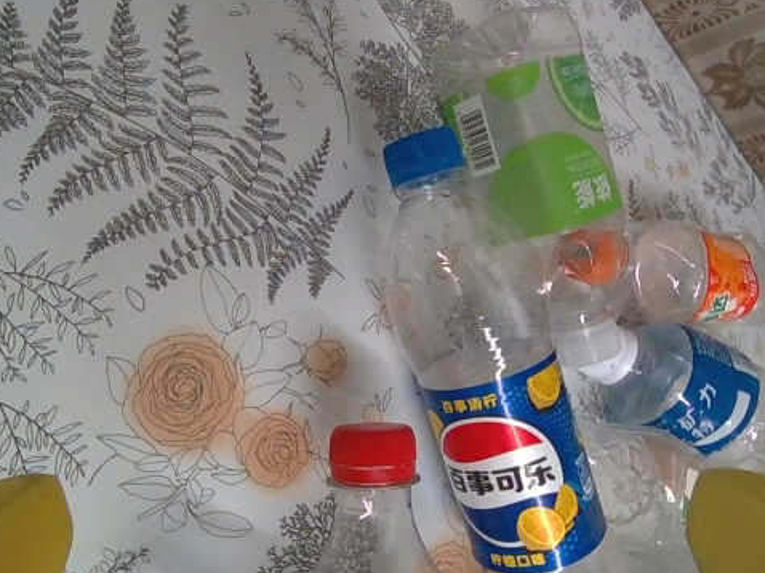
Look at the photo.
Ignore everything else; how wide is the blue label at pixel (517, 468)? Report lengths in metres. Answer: 0.052 m
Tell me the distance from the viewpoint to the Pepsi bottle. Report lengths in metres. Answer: 0.229 m
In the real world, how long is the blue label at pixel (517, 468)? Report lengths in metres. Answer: 0.075 m
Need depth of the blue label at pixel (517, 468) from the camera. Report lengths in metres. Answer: 0.229 m
